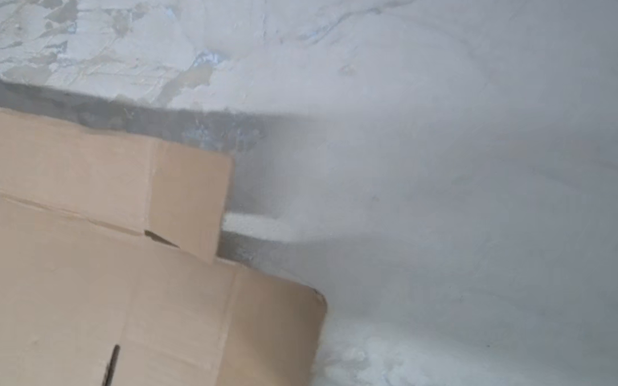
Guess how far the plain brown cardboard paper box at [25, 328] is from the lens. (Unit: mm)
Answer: Approx. 181mm
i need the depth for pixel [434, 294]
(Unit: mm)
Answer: Approx. 201mm
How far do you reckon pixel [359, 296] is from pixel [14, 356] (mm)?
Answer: Approx. 191mm
